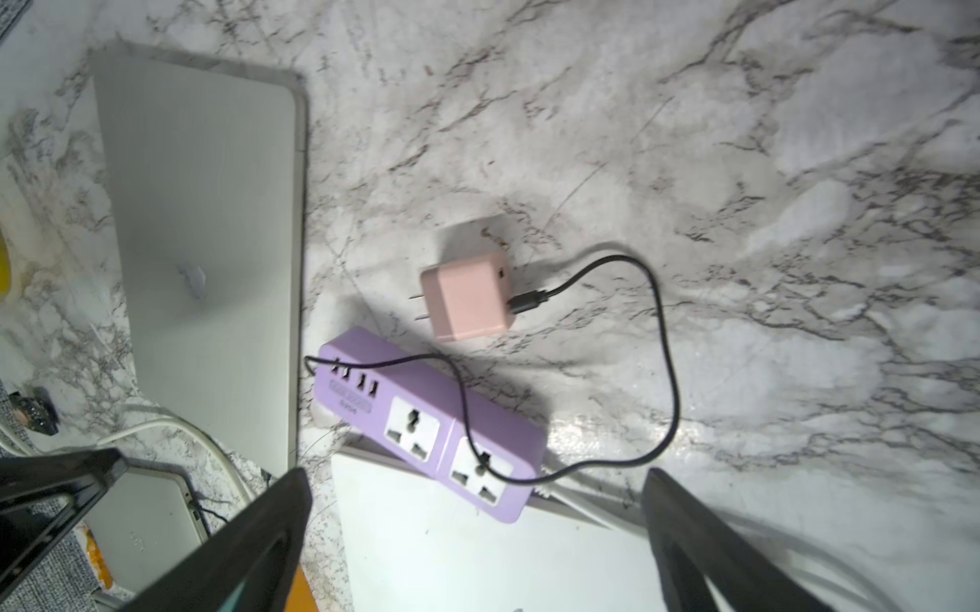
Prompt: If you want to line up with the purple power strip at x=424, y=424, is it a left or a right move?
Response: Left.

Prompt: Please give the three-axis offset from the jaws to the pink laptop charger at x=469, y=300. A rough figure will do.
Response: Left by 0 in, up by 0 in and forward by 4 in.

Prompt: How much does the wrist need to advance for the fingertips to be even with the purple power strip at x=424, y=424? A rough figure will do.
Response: 4 in.

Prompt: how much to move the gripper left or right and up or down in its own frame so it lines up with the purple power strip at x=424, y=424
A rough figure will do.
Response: Left by 1 in and down by 3 in.

